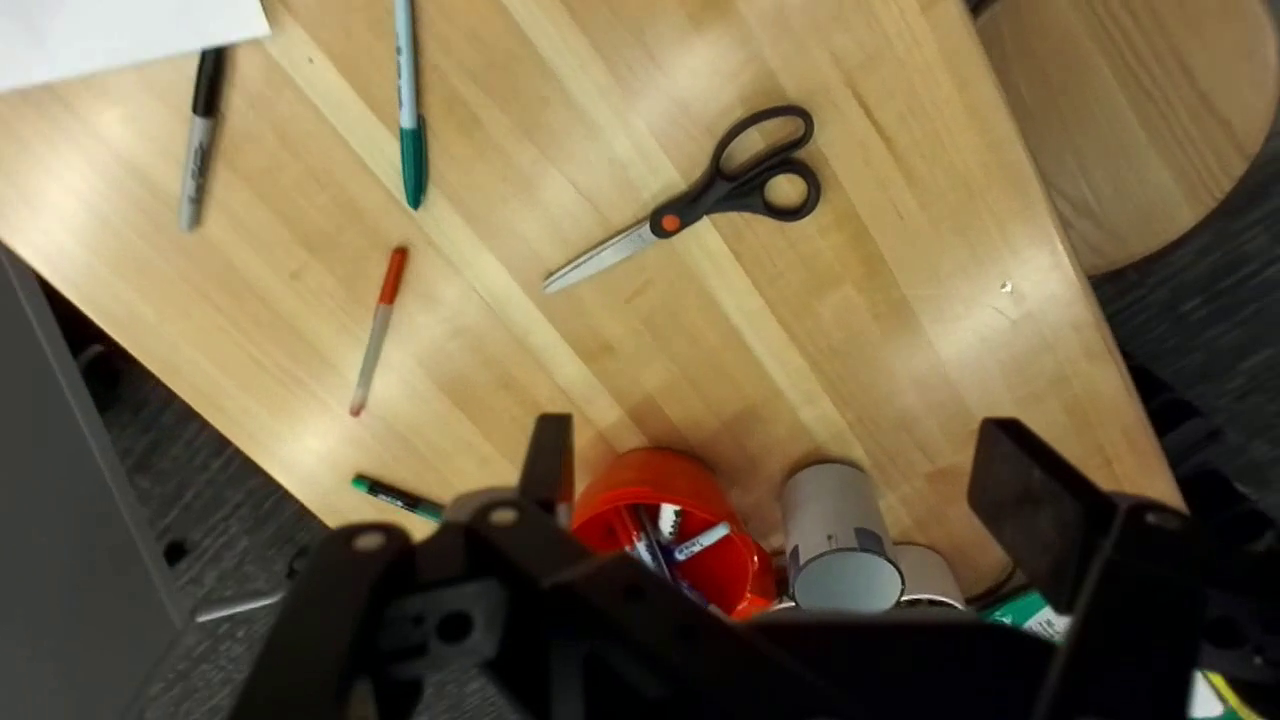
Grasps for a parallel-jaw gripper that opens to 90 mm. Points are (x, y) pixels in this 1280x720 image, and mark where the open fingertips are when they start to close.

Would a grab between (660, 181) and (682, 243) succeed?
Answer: Yes

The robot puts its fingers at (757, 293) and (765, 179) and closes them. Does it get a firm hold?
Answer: No

